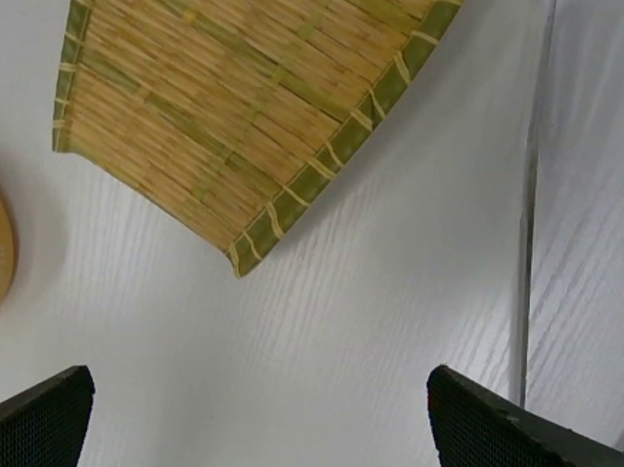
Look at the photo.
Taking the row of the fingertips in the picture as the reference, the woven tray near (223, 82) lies above it.
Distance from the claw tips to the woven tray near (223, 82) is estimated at 0.173m.
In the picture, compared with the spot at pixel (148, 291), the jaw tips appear lower.
